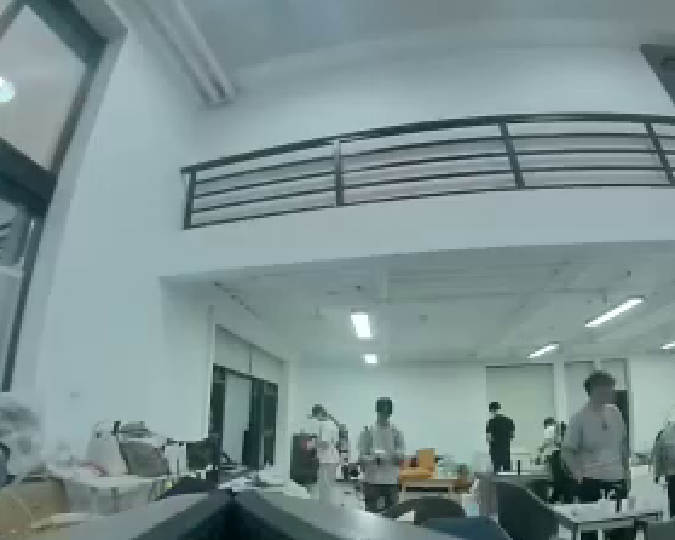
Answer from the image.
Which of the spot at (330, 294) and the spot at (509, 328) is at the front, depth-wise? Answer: The spot at (330, 294)
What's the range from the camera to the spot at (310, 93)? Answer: ~4.40m
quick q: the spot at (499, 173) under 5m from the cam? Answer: Yes
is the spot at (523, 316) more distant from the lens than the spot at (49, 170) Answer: Yes
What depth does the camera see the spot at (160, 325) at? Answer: ~3.43m
